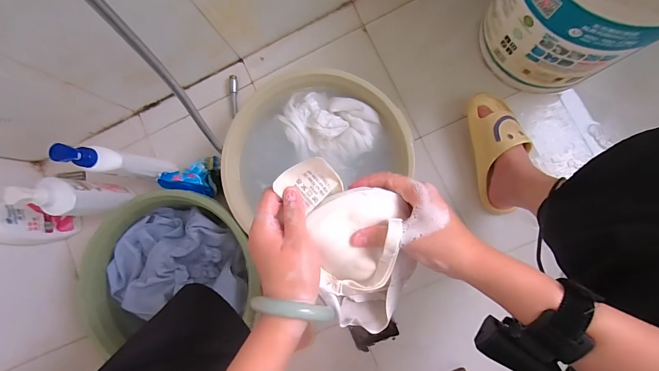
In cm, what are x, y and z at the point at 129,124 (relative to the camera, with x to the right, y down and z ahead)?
(-52.5, -16.1, 81.8)

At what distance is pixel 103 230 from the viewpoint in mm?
641

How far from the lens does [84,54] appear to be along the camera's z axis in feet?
2.267

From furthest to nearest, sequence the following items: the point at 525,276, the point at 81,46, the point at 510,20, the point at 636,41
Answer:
the point at 81,46
the point at 510,20
the point at 636,41
the point at 525,276

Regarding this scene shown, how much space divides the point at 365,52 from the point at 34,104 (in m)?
0.759

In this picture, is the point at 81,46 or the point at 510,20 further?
the point at 81,46

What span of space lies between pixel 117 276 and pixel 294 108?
511 millimetres

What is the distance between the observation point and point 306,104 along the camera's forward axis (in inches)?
24.54

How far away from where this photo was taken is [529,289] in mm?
248

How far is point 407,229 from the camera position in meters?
0.283

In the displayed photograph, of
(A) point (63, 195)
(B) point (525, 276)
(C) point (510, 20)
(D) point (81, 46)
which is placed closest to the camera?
(B) point (525, 276)

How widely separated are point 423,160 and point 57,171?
3.179 feet

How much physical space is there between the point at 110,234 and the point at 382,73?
2.236ft

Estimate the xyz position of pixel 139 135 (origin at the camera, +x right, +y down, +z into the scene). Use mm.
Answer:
(-504, -133, 829)

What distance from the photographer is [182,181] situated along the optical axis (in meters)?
0.667

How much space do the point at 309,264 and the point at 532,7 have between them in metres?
0.532

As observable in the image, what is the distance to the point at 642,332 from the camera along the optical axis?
22.6cm

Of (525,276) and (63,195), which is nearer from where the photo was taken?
(525,276)

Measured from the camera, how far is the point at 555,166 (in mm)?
678

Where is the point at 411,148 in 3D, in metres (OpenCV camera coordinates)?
(0.149, -0.067, 0.568)

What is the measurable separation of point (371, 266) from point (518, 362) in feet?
0.487

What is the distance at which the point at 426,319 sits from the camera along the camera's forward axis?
27.36 inches

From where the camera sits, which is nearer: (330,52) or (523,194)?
(523,194)
